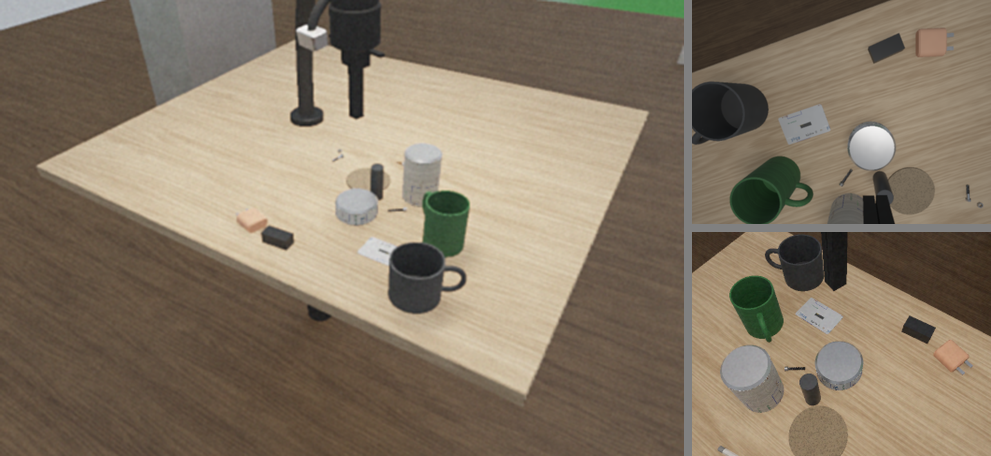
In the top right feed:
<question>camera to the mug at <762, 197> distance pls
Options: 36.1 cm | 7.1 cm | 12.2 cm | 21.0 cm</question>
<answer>36.1 cm</answer>
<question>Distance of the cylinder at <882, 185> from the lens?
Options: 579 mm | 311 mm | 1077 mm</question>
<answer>311 mm</answer>
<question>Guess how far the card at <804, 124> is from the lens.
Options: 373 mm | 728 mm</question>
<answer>373 mm</answer>
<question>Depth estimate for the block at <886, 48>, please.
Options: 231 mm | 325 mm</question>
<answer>325 mm</answer>
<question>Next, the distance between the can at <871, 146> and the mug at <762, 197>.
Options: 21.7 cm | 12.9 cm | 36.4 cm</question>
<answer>21.7 cm</answer>
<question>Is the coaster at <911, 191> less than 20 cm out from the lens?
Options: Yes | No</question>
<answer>No</answer>
